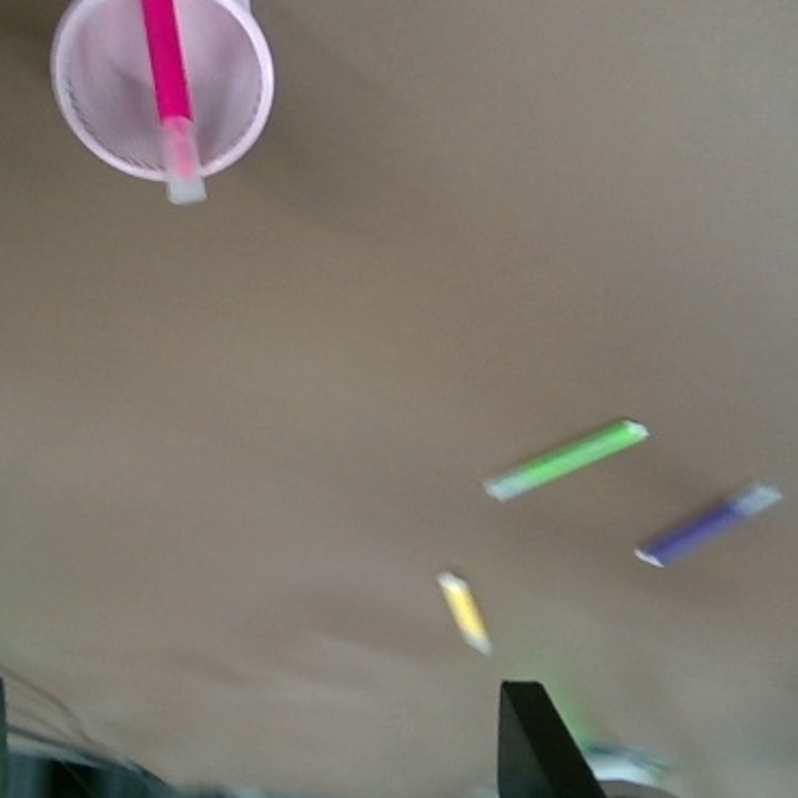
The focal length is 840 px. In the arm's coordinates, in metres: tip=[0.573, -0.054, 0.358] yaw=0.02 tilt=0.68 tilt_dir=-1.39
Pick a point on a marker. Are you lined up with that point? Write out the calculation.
Marker: at (167, 54)
Where the gripper would land if lowered vertically: (191, 25)
Offset right in the image ≈ -0.012 m
Offset up in the image ≈ 0.005 m, after correcting for the viewing angle (in raw pixels, the point is below the landing spot)
Image right, in the arm's axes = (cos(yaw), sin(yaw)) = (cos(0.02), sin(0.02)) = (1.000, 0.020)
Image up, in the arm's axes = (-sin(yaw), cos(yaw)) = (-0.020, 1.000)
Move = offset right × image right + offset up × image up = -0.012 × (1.000, 0.020) + 0.005 × (-0.020, 1.000) = (-0.012, 0.005) m
Target = tip + move = (0.573, -0.054) + (-0.012, 0.005) = (0.561, -0.049) m
Distance to move = √((-0.012)² + 0.005²) = 0.013 m
Lined up (within 0.02 m)? 0.013 < 0.02, so yes
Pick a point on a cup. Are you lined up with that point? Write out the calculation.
Cup: at (98, 83)
Where the gripper would land if lowered vertically: (191, 25)
Offset right in the image ≈ -0.046 m
Offset up in the image ≈ -0.009 m
Image right, in the arm's axes = (cos(yaw), sin(yaw)) = (cos(0.02), sin(0.02)) = (1.000, 0.020)
Image up, in the arm's axes = (-sin(yaw), cos(yaw)) = (-0.020, 1.000)
Move = offset right × image right + offset up × image up = -0.046 × (1.000, 0.020) + (-0.009) × (-0.020, 1.000) = (-0.046, -0.010) m
Target = tip + move = (0.573, -0.054) + (-0.046, -0.010) = (0.527, -0.064) m
Distance to move = √((-0.046)² + (-0.010)²) = 0.047 m
Lined up (within 0.02 m)? 0.047 ≥ 0.02, so no
